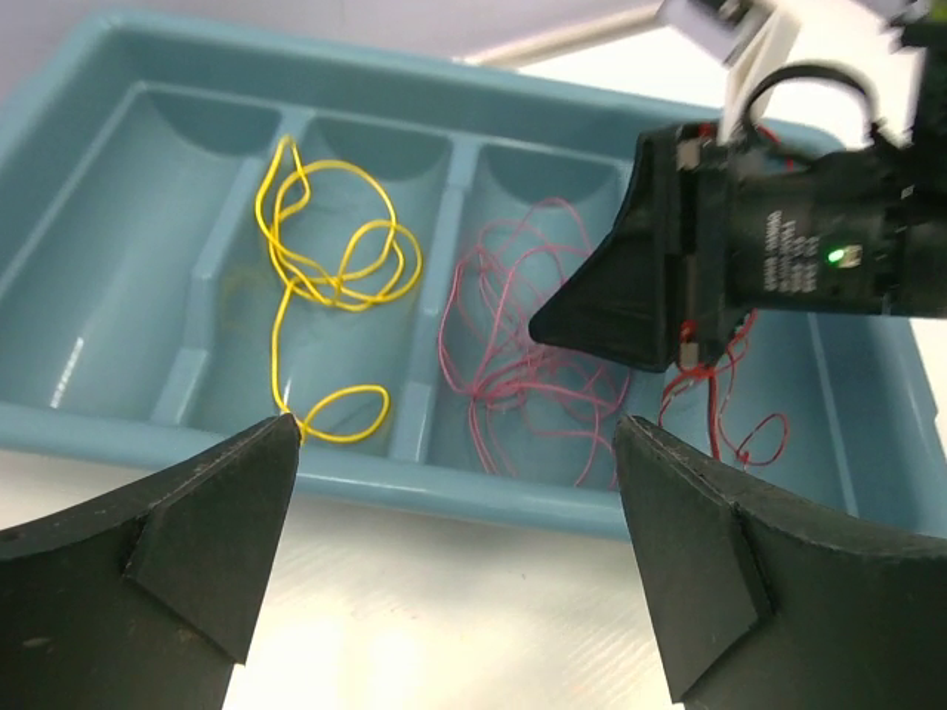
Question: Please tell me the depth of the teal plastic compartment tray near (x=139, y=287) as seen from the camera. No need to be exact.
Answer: 36 cm.

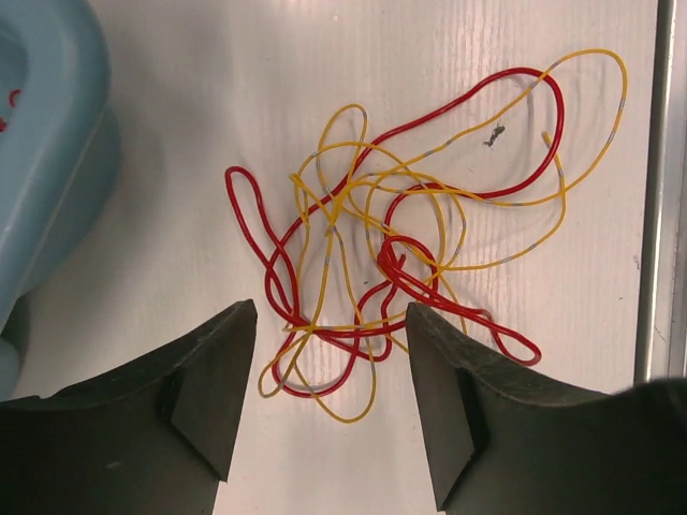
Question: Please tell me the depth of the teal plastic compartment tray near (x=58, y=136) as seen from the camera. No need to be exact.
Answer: 12 cm.

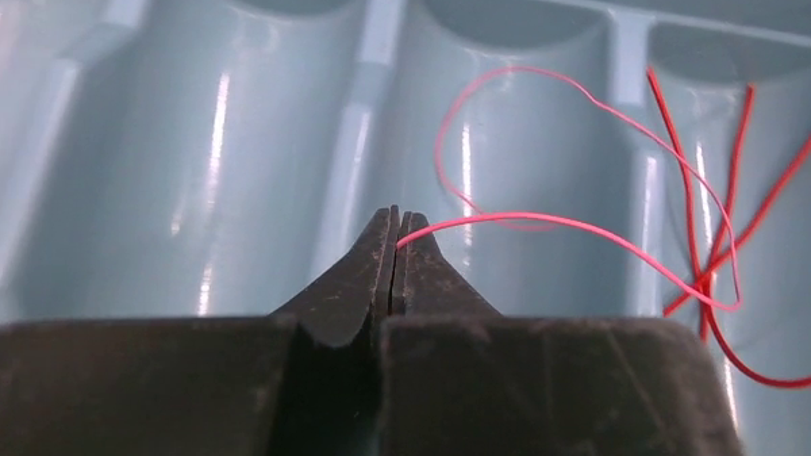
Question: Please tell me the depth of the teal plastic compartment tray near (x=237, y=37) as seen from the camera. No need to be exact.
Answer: 28 cm.

